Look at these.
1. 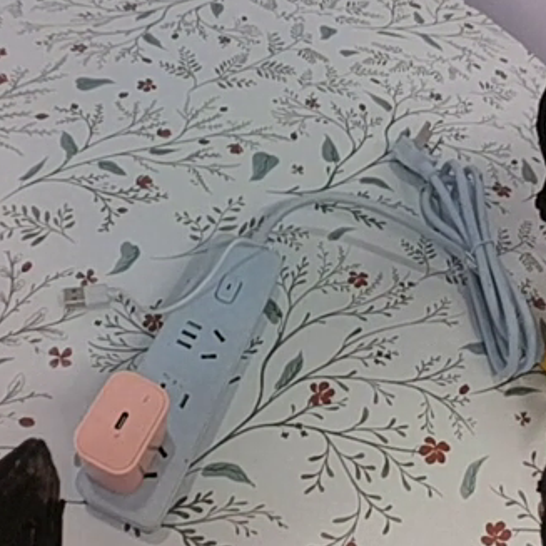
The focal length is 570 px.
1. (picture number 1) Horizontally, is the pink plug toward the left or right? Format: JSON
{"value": "left"}
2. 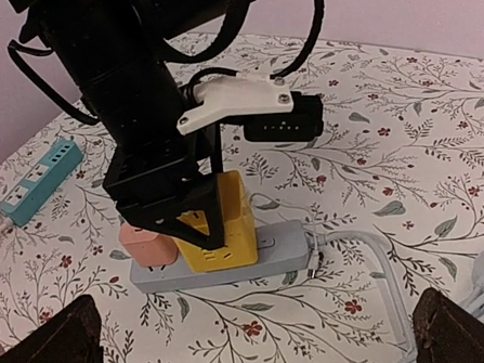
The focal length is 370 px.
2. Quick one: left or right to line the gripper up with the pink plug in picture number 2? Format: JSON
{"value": "left"}
